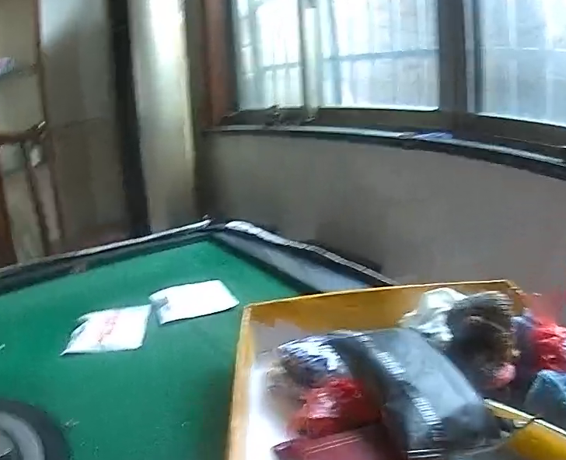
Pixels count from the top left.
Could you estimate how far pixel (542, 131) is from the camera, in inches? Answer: 39 in
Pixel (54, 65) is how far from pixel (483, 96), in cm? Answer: 178 cm
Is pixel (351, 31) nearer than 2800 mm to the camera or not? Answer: Yes
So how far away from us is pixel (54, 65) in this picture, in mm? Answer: 1957 mm
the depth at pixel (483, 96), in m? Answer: 1.16 m
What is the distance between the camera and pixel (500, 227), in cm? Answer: 101 cm
